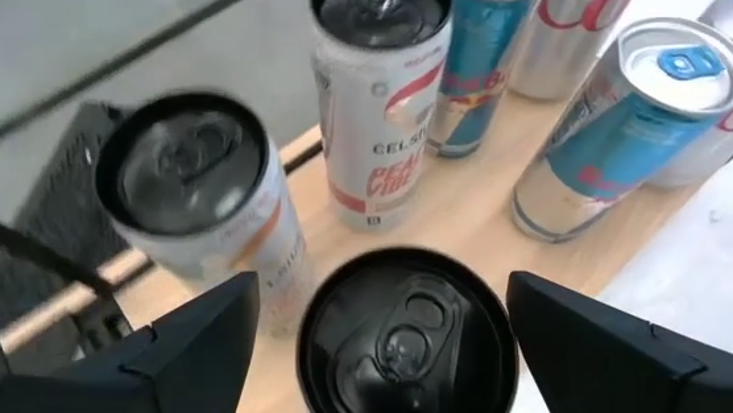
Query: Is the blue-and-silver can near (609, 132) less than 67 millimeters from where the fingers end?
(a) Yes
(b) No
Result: (b) No
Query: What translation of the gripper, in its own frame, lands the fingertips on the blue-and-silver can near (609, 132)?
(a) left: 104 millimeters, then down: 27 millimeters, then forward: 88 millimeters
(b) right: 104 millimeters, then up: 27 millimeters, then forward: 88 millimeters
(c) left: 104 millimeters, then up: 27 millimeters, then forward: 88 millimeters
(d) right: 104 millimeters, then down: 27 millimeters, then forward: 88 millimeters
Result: (b) right: 104 millimeters, then up: 27 millimeters, then forward: 88 millimeters
